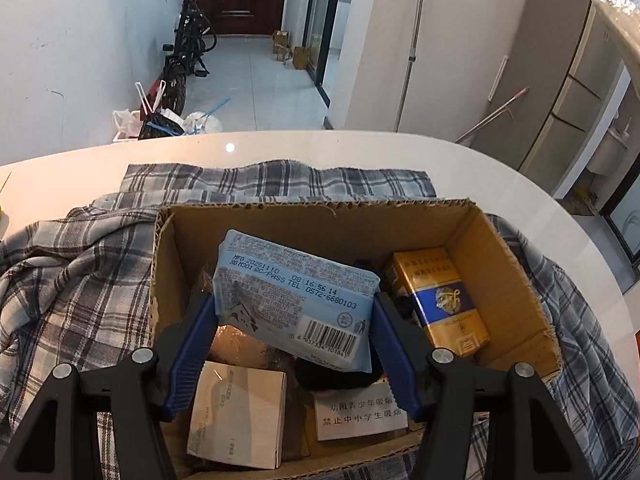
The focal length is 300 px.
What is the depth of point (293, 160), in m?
0.350
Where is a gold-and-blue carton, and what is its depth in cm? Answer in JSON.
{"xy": [424, 278], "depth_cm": 18.9}
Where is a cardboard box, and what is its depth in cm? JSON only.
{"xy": [341, 232], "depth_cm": 17.4}
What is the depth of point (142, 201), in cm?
27.2
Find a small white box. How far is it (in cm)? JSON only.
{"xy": [236, 424], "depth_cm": 11.1}
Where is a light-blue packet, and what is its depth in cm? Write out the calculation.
Pixel: (308, 306)
Opposite edges: (282, 350), (311, 255)
Size in pixels = sqrt((311 - 282)**2 + (350 - 255)**2) = 99 px
True size ~ 3.9 cm
Distance = focal length * true size / size in pixels = 300 * 3.9 / 99 = 11.8 cm
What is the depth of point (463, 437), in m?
0.041
